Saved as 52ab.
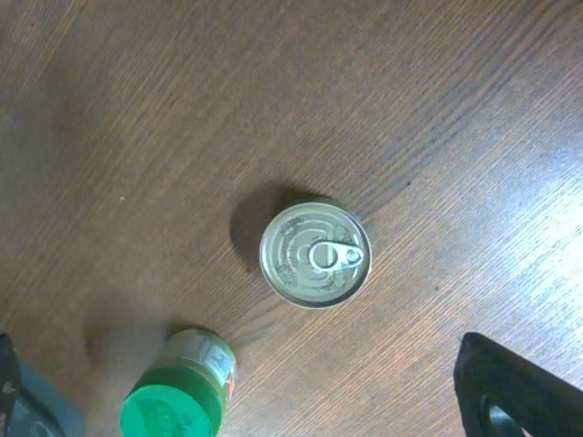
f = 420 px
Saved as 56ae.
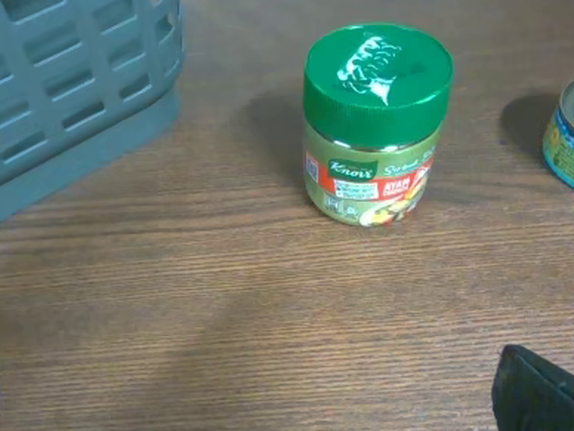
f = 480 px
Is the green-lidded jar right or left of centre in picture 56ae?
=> right
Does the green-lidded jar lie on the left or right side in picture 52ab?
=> left
